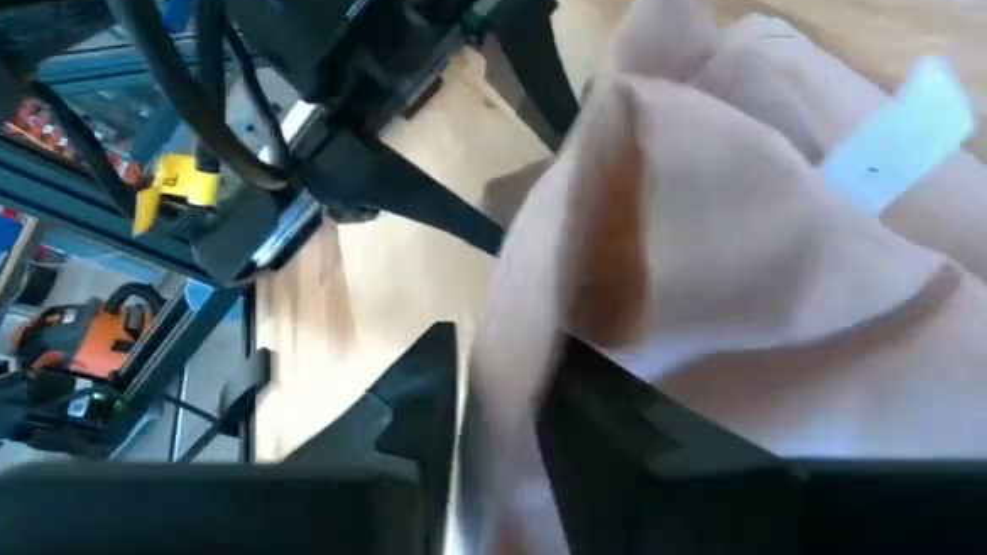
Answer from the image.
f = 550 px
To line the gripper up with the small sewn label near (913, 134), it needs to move 4.0 inches to the right.
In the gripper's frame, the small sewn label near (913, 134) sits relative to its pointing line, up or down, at 1.4 inches up.
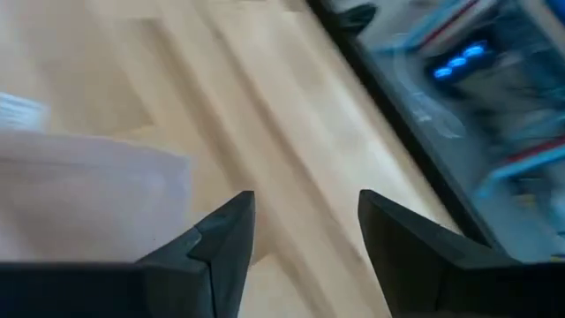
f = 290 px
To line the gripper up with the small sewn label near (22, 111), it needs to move 5.4 inches to the left.
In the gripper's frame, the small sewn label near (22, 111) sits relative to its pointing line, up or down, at 1.1 inches up.
